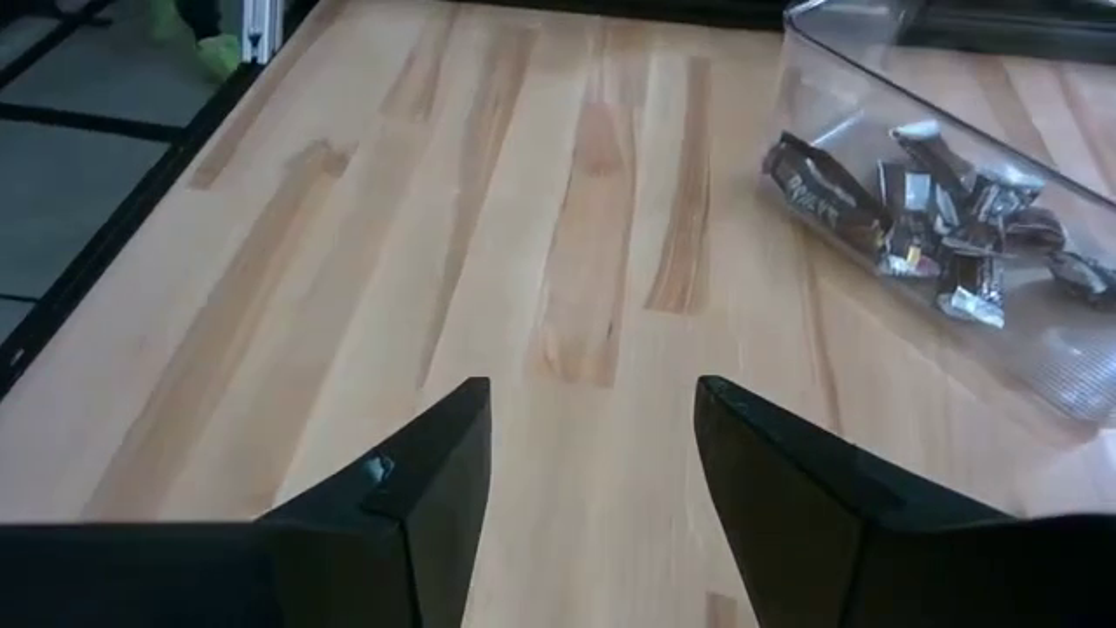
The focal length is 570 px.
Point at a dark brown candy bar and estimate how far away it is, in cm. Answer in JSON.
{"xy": [823, 192], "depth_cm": 30.7}
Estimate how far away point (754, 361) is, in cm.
27.3
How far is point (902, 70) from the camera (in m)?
0.416
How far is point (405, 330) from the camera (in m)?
0.282
